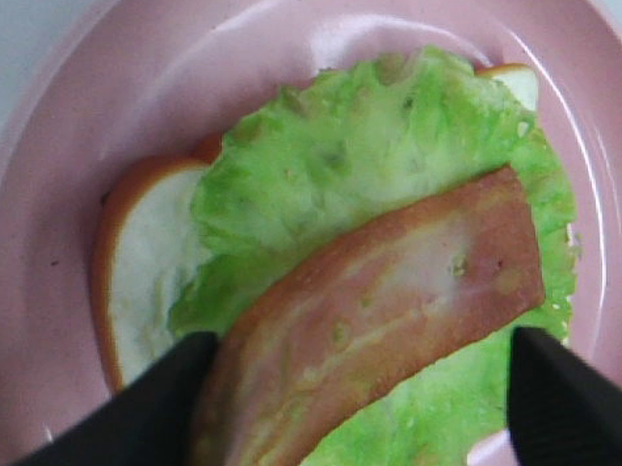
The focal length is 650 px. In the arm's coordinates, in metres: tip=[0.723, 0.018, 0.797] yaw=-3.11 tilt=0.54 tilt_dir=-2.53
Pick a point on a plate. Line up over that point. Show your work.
Plate: pixel (247, 7)
Where the gripper would land: (344, 363)
Error right in the picture ≈ -0.005 m
Error up in the picture ≈ 0.077 m
Picture right, in the arm's axes = (cos(yaw), sin(yaw)) = (cos(-3.11), sin(-3.11)) = (-1.000, -0.032)
Picture up, in the arm's axes = (-sin(yaw), cos(yaw)) = (0.032, -1.000)
Move = error right × picture right + error up × picture up = -0.005 × (-1.000, -0.032) + 0.077 × (0.032, -1.000) = (0.007, -0.077) m
Target = tip + move = (0.723, 0.018) + (0.007, -0.077) = (0.730, -0.059) m
Length of the move = √(0.007² + (-0.077)²) = 0.077 m
Lined up before moving (within 0.02 m)? 0.077 ≥ 0.02, so no
